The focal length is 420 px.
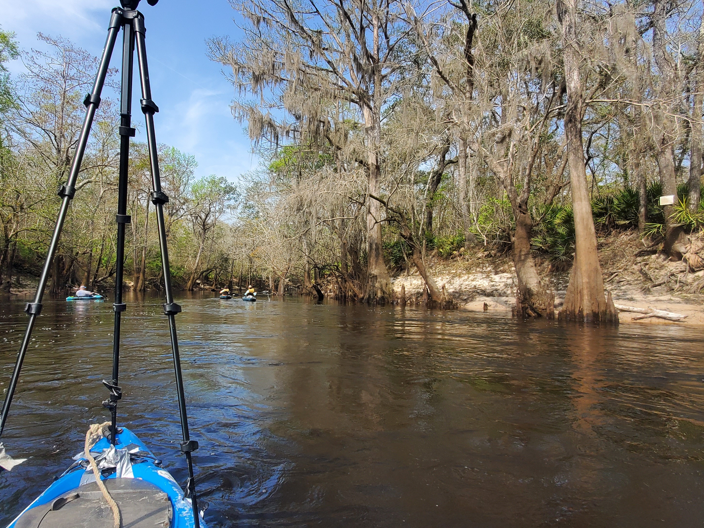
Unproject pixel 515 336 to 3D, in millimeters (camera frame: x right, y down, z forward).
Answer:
(3154, 1432, 8750)

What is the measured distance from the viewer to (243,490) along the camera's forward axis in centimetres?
224

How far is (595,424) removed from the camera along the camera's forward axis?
3590mm

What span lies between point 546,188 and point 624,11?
25.9ft

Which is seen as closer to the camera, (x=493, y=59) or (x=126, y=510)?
(x=126, y=510)

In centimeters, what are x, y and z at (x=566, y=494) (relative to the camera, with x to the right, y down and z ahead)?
(112, 122, 239)

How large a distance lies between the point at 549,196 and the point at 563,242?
175 centimetres

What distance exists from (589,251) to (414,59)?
31.6 ft

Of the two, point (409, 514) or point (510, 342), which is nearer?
point (409, 514)

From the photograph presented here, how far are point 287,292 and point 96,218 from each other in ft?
70.1

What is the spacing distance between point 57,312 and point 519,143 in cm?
1427

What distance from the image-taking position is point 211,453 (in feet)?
8.82

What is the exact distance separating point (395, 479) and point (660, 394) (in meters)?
3.52

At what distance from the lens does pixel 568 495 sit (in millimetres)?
2384

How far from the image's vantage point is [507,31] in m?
12.4

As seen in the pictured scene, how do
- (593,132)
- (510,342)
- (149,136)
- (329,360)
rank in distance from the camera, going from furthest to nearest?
1. (593,132)
2. (510,342)
3. (329,360)
4. (149,136)

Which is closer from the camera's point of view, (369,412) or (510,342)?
(369,412)

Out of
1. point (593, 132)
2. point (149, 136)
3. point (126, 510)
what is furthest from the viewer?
point (593, 132)

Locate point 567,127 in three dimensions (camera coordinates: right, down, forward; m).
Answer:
(5.34, -3.46, 11.36)

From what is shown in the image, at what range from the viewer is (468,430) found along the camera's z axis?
3293 millimetres

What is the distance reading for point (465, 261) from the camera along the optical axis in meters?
20.1

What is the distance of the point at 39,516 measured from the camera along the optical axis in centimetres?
132

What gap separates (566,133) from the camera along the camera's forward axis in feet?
38.1
